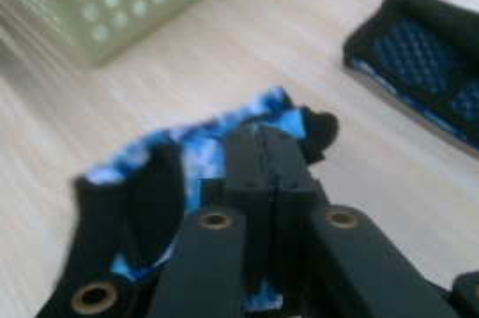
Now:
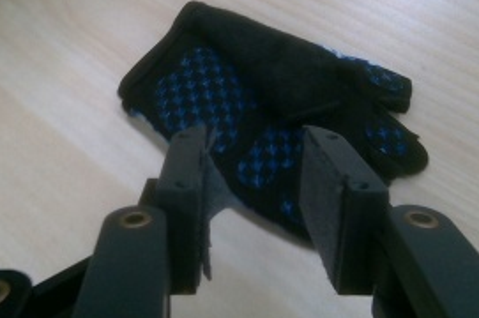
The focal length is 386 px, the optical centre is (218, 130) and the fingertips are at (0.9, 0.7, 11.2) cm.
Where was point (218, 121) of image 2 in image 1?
[428, 70]
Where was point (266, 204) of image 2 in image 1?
[476, 132]
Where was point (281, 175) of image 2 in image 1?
out of view
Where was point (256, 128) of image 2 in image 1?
[461, 79]
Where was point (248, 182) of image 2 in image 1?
[462, 115]
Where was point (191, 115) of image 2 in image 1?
[407, 65]
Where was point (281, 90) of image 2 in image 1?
out of view
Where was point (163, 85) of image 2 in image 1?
[380, 44]
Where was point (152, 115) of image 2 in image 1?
[375, 63]
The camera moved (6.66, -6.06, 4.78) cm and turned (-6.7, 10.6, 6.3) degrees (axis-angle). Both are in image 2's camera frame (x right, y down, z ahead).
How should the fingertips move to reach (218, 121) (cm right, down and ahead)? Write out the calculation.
In image 1: (428, 70)
Lens distortion: small
Without the rotation = (428, 70) rotated by (6.7, -10.6, -6.3) degrees = (338, 11)
Shift in x = 338 − 218 = 120 px
Pixels from centre = 338 − 218 = 120 px
Depth = (focal length × move right − pixels from centre × move ahead) ÷ shift = (386 × 6.66 − 120 × 4.78) ÷ 120 = (2570.76 − 573.6) ÷ 120 = 1997.16 ÷ 120 = 16.6 cm
Right of the camera = (x − centre x) × depth ÷ focal length = (218 − 218) × 16.6 ÷ 386 = 0.0 cm
Down from the camera = (y − centre y) × depth ÷ focal length = (121 − 130) × 16.6 ÷ 386 = -0.4 cm
From the fingertips = (right, down, depth) − fingertips = (0.0, -0.4, 16.6) − (0.9, 0.7, 11.2) = (-0.9, -1.1, 5.4) cm
Between the fingers? no
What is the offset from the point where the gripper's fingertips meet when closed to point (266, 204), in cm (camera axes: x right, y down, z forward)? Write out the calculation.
In image 1: (476, 132)
Lens distortion: small
Without the rotation = (476, 132) rotated by (6.7, -10.6, -6.3) degrees = (382, 66)
Shift in y = 66 − 204 = -138 px
Pixels from centre = 66 − 130 = -64 px
Depth = (focal length × move down − pixels from centre × move ahead) ÷ shift = (386 × (-6.06) − (-64) × 4.78) ÷ (-138) = (-2339.16 − (-305.92)) ÷ (-138) = -2033.24 ÷ (-138) = 14.7 cm
Right of the camera = (x − centre x) × depth ÷ focal length = (266 − 218) × 14.7 ÷ 386 = 1.8 cm
Down from the camera = (y − centre y) × depth ÷ focal length = (204 − 130) × 14.7 ÷ 386 = 2.8 cm
From the fingertips = (right, down, depth) − fingertips = (1.8, 2.8, 14.7) − (0.9, 0.7, 11.2) = (0.9, 2.1, 3.5) cm
Between the fingers? no
